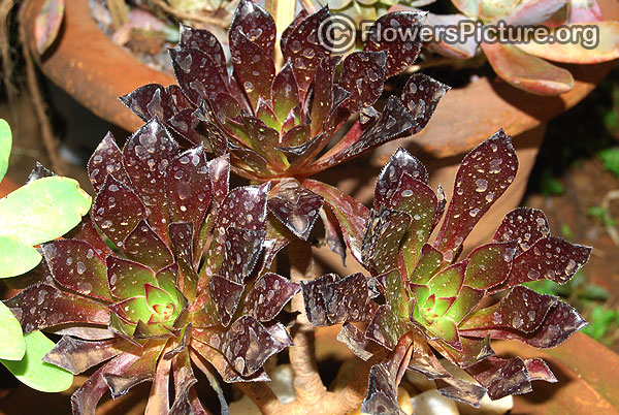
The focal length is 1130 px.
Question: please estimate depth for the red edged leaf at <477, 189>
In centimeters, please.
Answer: 55 cm

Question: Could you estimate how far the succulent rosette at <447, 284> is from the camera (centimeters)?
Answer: 55 cm

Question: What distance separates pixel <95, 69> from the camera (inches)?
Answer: 31 in

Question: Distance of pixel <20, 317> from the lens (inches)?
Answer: 21 in

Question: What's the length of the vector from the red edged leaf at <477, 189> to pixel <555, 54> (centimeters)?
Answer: 26 cm

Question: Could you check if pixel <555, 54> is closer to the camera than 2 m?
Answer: Yes

